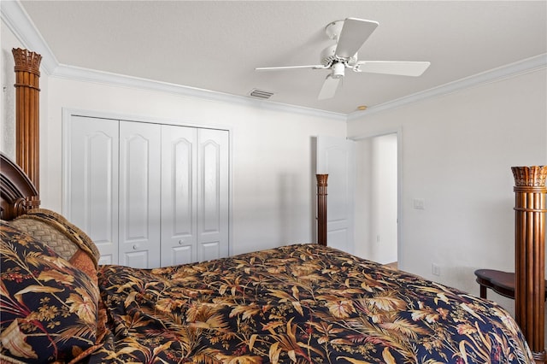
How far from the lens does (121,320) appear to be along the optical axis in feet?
3.27

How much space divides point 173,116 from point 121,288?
7.27 feet

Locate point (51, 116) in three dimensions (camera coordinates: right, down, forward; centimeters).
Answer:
(-196, -58, 245)

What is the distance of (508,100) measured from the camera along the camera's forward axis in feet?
8.35

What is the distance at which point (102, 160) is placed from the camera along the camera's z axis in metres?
2.68

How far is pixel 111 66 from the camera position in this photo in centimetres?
246

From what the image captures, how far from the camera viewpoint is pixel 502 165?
2.58 meters

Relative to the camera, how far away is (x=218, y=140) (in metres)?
3.27

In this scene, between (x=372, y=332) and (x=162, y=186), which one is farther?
(x=162, y=186)

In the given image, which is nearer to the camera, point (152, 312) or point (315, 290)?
point (152, 312)

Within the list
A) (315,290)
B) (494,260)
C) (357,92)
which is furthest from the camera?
(357,92)

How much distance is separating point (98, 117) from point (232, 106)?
4.58 ft

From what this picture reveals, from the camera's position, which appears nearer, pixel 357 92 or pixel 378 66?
pixel 378 66

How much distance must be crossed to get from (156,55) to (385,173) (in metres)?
3.97

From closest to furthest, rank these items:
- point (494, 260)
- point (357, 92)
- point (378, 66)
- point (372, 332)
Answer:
1. point (372, 332)
2. point (378, 66)
3. point (494, 260)
4. point (357, 92)

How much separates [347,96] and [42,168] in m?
3.18

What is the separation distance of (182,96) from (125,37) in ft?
3.56

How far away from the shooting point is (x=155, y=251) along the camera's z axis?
2932 mm

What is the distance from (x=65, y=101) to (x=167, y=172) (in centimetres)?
108

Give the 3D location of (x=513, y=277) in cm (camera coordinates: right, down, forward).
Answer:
(194, 77, 224)

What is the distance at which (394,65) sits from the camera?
5.94 ft

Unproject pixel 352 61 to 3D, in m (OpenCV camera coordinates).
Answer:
(0.51, -0.78, 1.78)

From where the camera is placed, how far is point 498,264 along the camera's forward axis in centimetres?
259
